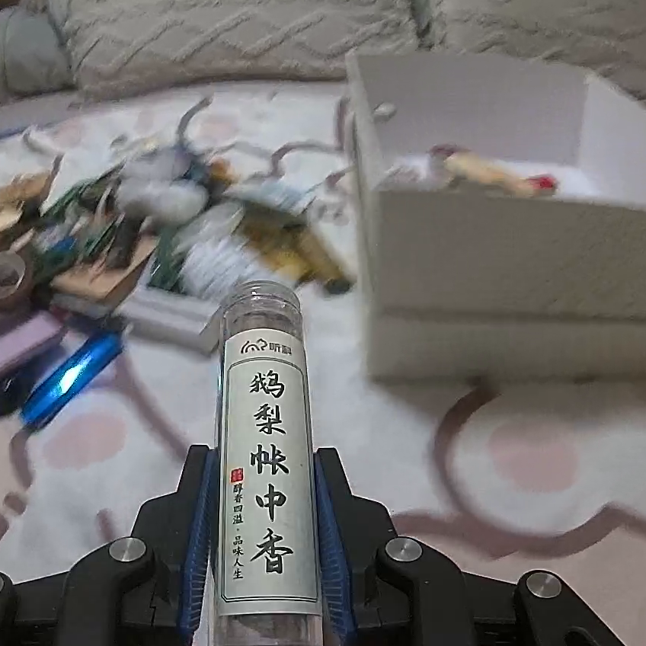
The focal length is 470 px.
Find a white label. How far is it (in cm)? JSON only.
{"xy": [266, 530], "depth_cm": 9.1}
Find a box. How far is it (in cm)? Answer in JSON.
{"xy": [634, 273], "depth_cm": 17.7}
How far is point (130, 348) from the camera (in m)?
0.283
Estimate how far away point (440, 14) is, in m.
0.639
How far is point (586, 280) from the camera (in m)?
0.186
